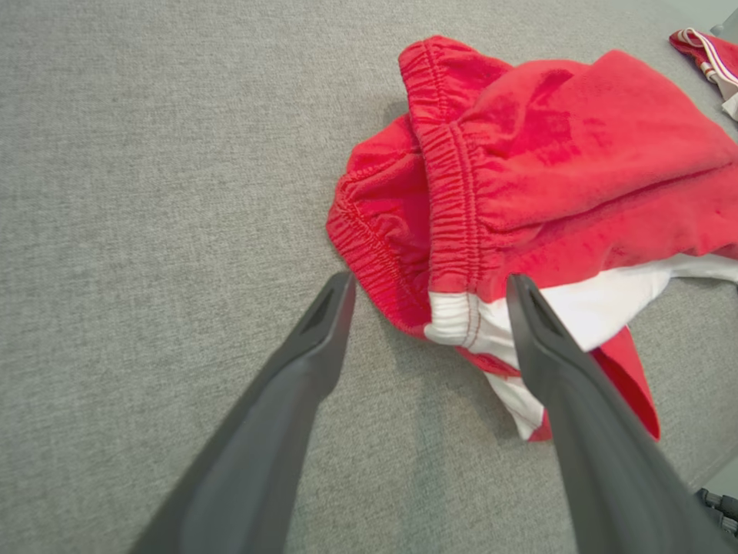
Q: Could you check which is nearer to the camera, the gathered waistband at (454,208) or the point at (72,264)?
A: The gathered waistband at (454,208)
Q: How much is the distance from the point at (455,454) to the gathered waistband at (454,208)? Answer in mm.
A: 99 millimetres
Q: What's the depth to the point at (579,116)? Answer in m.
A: 0.134 metres
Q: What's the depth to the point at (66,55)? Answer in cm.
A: 18.1 centimetres
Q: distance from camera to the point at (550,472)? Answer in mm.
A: 156 millimetres
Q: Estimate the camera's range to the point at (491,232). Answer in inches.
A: 4.4 inches
